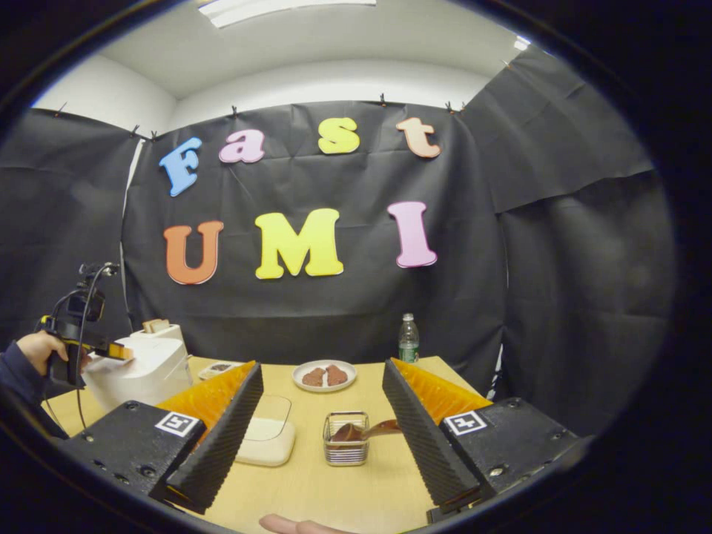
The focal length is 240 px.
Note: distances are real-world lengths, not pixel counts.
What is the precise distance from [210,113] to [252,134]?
1.813ft

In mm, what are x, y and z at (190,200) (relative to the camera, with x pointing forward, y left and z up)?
(862, 750, 359)

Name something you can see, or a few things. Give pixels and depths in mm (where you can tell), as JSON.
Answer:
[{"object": "rice container", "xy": [267, 438], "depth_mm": 322}, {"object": "wire chopstick holder", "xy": [345, 438]}]

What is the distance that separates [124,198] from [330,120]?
119.3 cm

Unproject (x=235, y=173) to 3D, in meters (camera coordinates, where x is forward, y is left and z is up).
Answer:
(0.910, 0.535, 0.498)

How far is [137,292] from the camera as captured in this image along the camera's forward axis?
2.478 ft

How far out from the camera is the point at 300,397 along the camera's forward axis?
545mm

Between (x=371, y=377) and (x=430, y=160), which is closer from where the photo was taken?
(x=371, y=377)

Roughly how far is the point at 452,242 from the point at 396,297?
0.37 m

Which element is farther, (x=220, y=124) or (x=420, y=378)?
(x=220, y=124)

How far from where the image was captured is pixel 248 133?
3.035 ft

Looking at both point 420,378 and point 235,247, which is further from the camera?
point 235,247

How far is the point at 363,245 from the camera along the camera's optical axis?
968 mm

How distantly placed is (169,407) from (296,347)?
2.953ft

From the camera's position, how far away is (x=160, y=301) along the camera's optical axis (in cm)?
78.3

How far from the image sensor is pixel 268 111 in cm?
93.9

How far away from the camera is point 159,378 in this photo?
28.9 centimetres

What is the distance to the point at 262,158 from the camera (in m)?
0.94
